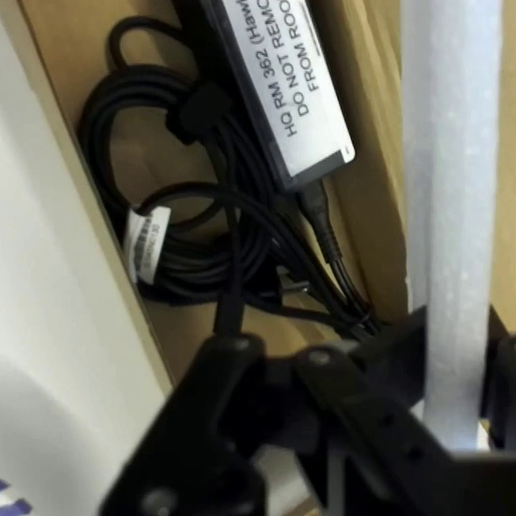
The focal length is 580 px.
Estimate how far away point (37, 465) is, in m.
0.231
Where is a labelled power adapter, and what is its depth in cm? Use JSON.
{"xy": [290, 75], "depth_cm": 24.1}
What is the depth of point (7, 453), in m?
0.225
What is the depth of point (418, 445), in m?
0.091
